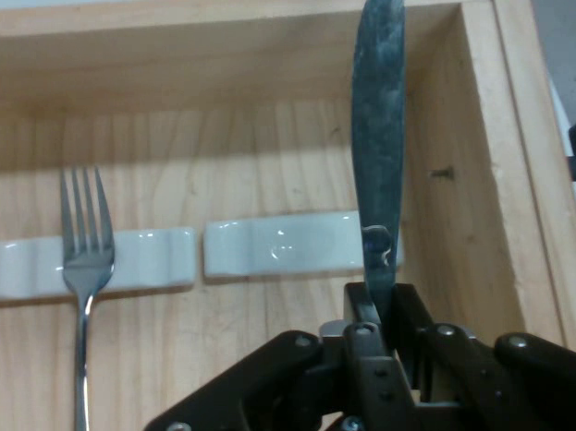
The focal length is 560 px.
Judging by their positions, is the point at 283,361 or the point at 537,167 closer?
the point at 283,361

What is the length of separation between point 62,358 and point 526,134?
26.2cm

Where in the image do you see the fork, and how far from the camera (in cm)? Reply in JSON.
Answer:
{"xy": [84, 270], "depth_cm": 31.0}

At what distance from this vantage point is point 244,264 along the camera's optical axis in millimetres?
315

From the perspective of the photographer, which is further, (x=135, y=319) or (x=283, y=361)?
(x=135, y=319)

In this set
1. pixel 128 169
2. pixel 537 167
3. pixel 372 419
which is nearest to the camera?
pixel 372 419

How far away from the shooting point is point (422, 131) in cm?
33.6

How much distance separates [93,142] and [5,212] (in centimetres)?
6.5

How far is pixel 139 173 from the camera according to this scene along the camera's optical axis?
13.35 inches

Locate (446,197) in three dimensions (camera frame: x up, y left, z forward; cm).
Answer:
(1.0, -8.5, 30.2)

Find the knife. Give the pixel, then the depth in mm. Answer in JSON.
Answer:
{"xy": [377, 149], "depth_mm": 169}

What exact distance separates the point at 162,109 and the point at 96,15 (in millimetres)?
85

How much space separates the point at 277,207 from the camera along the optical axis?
33.4 centimetres

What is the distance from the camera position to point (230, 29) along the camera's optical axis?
0.277 metres

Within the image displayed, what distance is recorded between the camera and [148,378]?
0.306 meters

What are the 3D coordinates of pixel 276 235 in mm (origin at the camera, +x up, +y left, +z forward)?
(-12, 6, 319)

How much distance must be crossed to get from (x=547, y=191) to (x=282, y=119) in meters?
0.166

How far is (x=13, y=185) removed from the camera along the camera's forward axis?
33.6 centimetres

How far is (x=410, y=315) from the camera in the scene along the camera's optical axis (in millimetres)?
152
